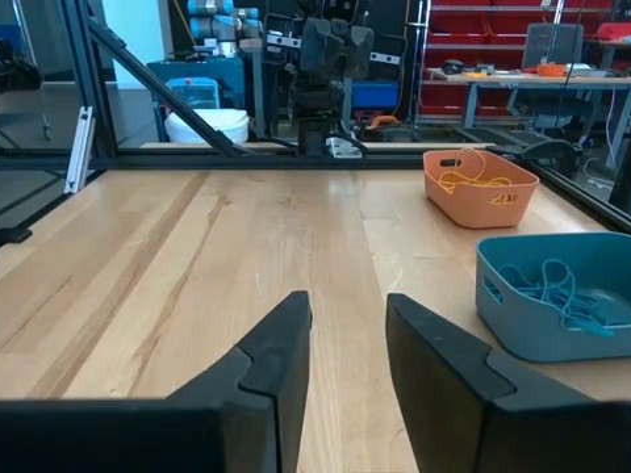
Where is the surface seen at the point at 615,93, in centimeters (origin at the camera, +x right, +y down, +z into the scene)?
(216.2, -102.7, 307.2)

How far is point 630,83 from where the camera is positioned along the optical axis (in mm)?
2626

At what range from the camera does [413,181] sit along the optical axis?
68.3 centimetres

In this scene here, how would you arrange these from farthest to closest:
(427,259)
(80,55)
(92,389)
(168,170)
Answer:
(168,170), (80,55), (427,259), (92,389)

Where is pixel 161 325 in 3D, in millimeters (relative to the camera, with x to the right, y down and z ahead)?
(-129, 74, 353)

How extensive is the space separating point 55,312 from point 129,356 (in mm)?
102

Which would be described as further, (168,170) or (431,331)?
(168,170)

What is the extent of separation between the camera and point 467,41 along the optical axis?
136.24 inches

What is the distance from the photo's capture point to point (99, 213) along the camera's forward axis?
562 mm

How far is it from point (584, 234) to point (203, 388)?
0.404 meters

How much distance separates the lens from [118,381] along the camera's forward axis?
29.5cm

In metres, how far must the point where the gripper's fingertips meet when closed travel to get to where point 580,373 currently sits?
0.279

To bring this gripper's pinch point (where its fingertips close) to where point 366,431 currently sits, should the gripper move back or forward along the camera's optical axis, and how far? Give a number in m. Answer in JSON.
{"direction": "forward", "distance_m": 0.152}

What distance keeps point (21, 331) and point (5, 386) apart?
2.56 inches

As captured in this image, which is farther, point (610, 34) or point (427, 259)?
point (610, 34)

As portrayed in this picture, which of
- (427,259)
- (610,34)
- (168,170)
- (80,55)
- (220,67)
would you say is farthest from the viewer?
(610,34)

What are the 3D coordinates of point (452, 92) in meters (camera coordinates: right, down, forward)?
(1.063, -1.115, 3.311)

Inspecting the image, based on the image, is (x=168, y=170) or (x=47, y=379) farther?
(x=168, y=170)

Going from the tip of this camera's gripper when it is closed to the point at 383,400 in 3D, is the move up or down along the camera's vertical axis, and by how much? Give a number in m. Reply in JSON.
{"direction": "down", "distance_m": 0.090}

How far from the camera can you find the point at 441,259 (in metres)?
0.457

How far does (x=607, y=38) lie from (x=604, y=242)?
3515 millimetres

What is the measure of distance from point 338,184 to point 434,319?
23.11 inches

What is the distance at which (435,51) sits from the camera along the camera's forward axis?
349.2cm

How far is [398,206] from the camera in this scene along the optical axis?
0.590 metres

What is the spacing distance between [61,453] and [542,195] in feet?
2.298

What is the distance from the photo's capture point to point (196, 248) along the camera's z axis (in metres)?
0.475

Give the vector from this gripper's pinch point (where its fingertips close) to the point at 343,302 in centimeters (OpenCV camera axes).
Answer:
(1.6, 4.1, 27.6)
